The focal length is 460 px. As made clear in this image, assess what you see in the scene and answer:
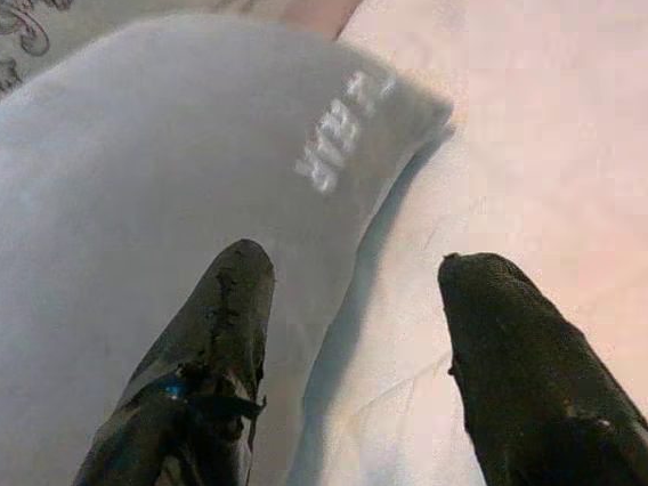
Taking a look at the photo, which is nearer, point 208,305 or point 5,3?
point 208,305

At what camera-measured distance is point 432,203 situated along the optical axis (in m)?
0.35

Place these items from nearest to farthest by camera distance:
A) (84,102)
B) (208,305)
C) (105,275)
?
(208,305)
(105,275)
(84,102)

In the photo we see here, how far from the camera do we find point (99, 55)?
241 millimetres

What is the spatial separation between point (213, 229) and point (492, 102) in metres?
0.32

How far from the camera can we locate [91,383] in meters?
0.16

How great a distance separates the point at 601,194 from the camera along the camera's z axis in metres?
0.31

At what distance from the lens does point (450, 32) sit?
533 millimetres

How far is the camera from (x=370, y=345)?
278 millimetres

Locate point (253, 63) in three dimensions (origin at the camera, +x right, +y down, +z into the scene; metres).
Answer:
(-0.041, -0.105, 0.268)

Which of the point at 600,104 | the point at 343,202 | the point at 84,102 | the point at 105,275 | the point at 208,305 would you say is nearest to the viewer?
the point at 208,305

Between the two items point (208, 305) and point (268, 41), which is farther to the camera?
point (268, 41)

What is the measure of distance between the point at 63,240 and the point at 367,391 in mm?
170

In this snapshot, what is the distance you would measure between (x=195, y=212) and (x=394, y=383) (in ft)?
0.47

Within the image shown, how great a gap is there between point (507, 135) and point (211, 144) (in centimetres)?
26.0

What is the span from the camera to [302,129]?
25.7cm

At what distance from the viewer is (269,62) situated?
0.899 ft

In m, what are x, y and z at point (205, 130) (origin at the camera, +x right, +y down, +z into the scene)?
(-0.058, -0.055, 0.227)

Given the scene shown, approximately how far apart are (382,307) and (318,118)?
12.3cm

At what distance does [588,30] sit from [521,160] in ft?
0.68

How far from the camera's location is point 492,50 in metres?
0.48

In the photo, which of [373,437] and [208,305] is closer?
[208,305]

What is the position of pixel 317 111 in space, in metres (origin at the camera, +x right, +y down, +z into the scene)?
(-0.004, -0.077, 0.269)
